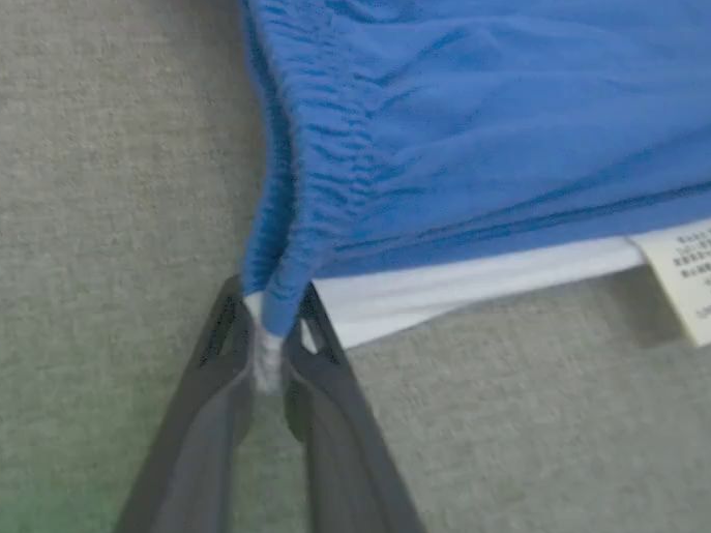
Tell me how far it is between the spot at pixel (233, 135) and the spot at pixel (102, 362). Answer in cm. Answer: The distance is about 5.8 cm.
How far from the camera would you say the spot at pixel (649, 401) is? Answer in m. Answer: Close to 0.121 m.
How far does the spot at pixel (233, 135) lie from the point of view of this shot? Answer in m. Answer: I'd estimate 0.112 m.
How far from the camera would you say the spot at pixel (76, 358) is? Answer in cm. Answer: Around 8.6 cm.
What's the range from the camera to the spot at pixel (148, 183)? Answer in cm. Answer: Depth: 10.2 cm.
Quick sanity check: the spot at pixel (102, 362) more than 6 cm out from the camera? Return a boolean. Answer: true
